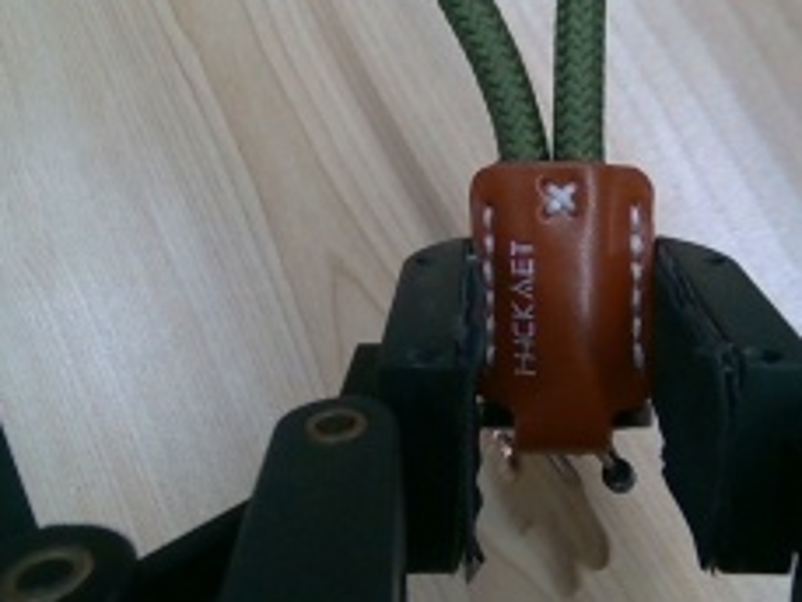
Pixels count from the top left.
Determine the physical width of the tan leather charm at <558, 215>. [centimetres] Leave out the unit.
1.9
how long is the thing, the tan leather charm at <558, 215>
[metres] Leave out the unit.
0.032
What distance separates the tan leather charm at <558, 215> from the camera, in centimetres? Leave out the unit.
8.4
